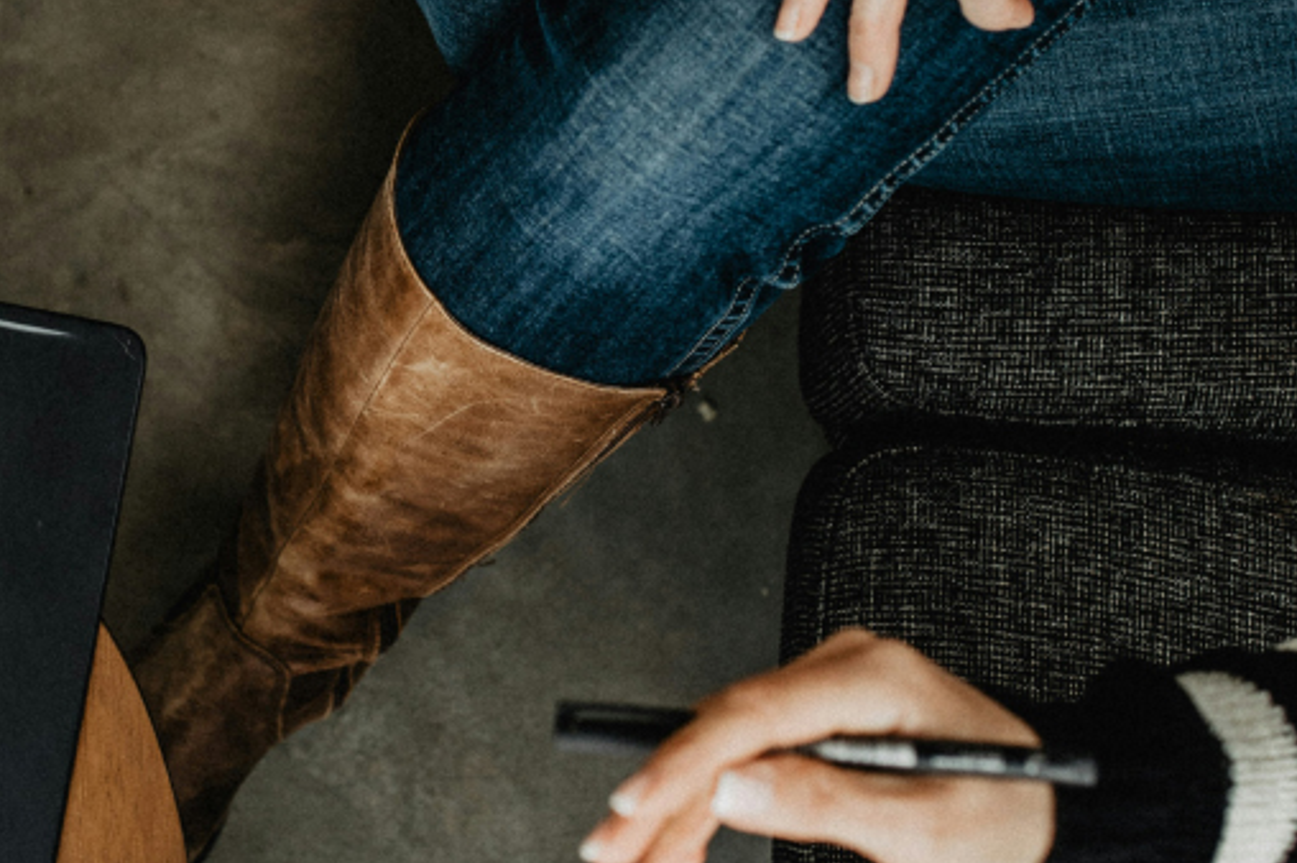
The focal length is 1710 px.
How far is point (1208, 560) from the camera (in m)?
0.738
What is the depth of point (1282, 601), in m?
0.731
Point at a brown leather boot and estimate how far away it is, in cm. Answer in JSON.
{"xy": [361, 517], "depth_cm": 80.4}
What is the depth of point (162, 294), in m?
1.101
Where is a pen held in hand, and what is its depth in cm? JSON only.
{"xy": [833, 751], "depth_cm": 49.8}
